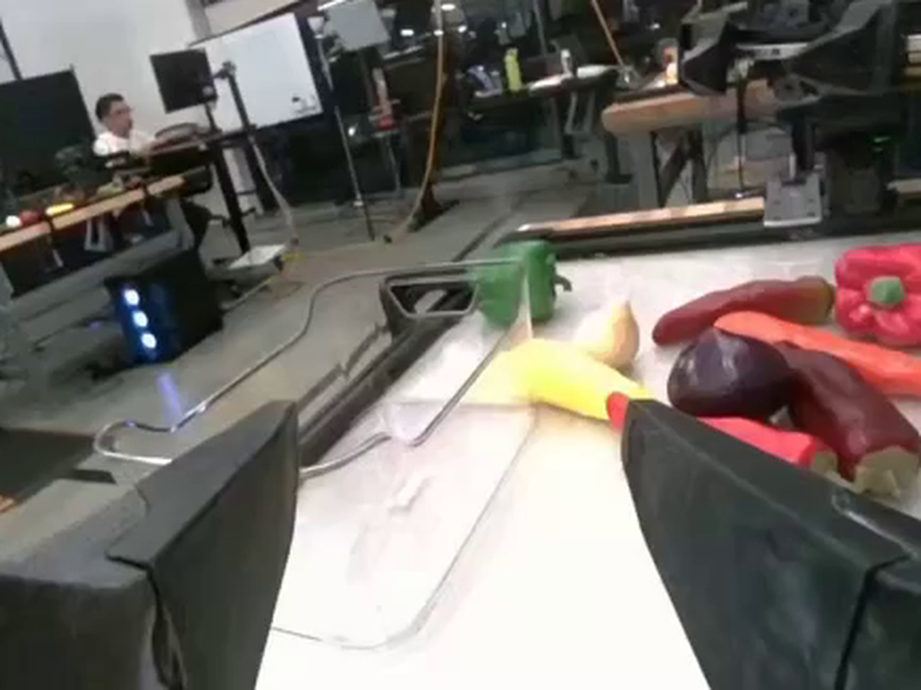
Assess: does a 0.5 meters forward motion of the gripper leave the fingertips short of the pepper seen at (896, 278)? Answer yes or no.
No
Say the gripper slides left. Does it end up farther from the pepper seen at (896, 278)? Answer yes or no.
Yes
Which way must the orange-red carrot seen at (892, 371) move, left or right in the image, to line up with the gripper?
left
